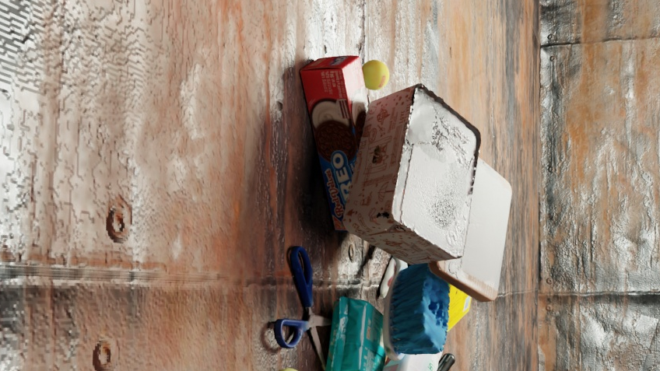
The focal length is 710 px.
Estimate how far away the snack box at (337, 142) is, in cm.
85.7
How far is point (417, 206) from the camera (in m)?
0.832
